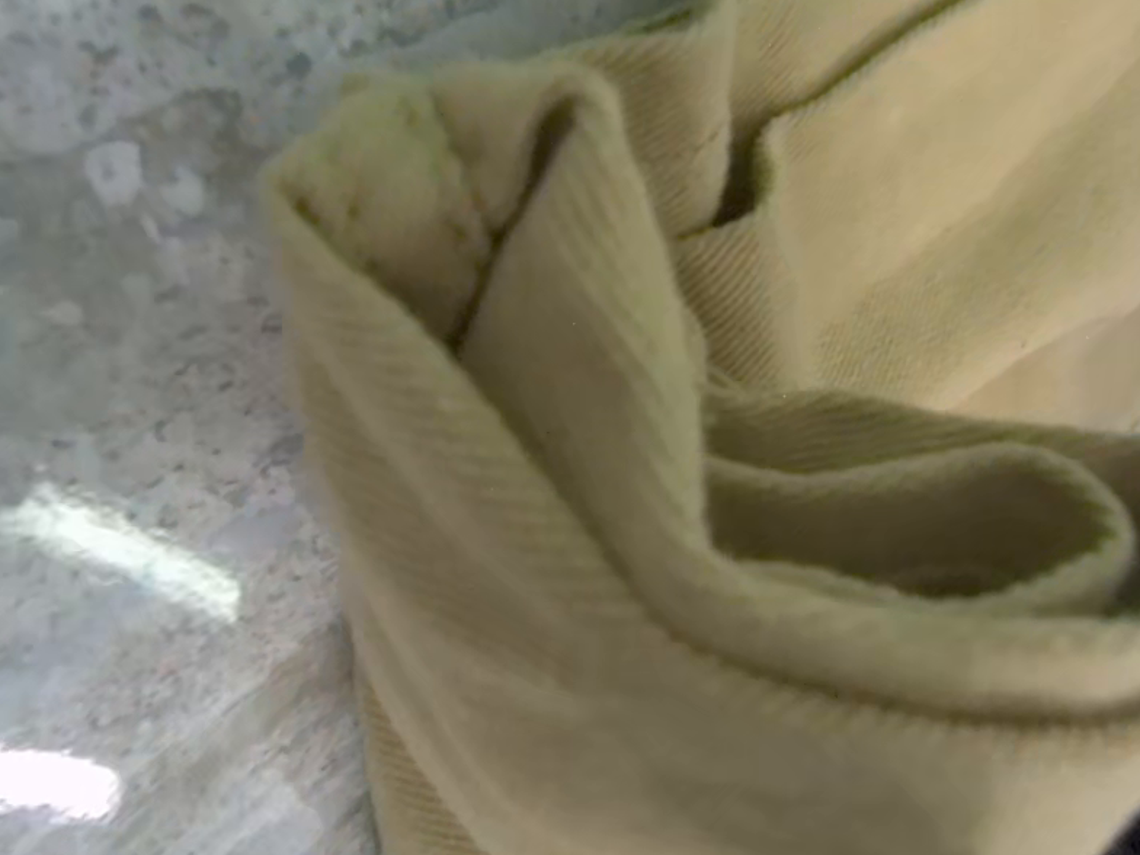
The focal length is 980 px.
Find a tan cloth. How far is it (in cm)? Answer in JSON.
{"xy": [903, 143], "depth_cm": 17.7}
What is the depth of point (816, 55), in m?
0.162
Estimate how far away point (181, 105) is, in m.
0.105
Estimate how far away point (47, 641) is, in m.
0.116
